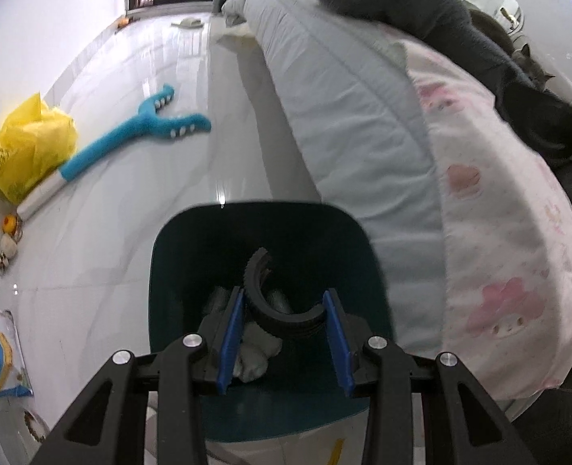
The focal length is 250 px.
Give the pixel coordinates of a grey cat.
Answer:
[532,65]

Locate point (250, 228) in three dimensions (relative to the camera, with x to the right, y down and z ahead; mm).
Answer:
(-40, -4, 275)

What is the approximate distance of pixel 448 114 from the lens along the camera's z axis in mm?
174

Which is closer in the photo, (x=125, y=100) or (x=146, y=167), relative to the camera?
(x=146, y=167)

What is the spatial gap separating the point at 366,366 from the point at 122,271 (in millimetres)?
515

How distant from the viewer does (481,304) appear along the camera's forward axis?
14.3 centimetres

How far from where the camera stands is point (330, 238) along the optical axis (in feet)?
0.950

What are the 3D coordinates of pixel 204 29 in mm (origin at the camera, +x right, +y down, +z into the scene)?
(-481, -1198, 1039)

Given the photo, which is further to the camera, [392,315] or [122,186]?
[122,186]

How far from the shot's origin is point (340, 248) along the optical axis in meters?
0.290

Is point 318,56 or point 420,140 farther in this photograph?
point 318,56

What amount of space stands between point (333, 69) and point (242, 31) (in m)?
1.252

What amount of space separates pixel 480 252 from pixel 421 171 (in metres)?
0.093

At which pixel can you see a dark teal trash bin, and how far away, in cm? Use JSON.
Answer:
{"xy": [189, 247], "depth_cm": 25.7}

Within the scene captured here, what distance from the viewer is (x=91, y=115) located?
23.02 inches

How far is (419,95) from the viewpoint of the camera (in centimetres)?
19.2

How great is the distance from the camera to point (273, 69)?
49.7 cm

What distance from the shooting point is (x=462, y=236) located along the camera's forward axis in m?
0.165

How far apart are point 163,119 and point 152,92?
0.246 meters
